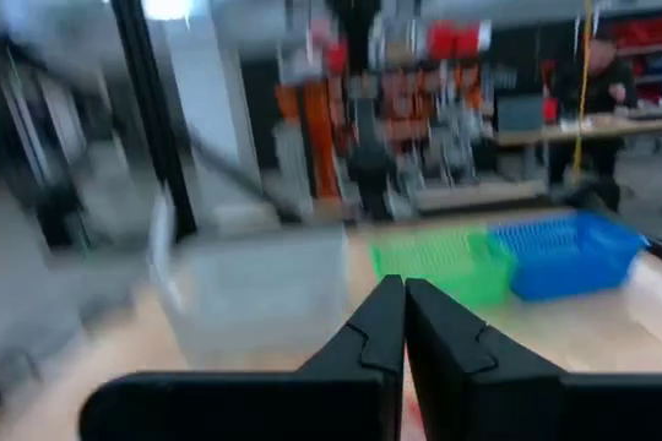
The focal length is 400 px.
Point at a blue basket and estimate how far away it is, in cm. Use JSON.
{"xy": [570, 239], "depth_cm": 53.8}
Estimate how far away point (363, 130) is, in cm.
75.5
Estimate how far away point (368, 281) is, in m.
0.538
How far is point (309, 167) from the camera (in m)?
2.967
